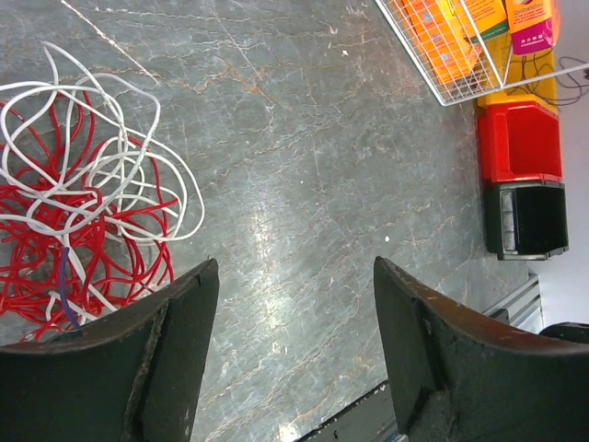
Prompt: Let me know the depth of point [111, 86].
(A) 1.49 m
(B) 0.22 m
(C) 0.79 m
(D) 0.42 m
Response: B

Prompt: Do you think point [343, 119] or point [170, 44] is closer to the camera?
(A) point [170, 44]
(B) point [343, 119]
Response: A

Prompt: Depth reading at point [24, 199]?
(A) 0.13 m
(B) 0.18 m
Response: B

Prompt: how far away is point [445, 325] from the camera in this shot
(A) 0.08 m
(B) 0.04 m
(C) 0.02 m
Response: A

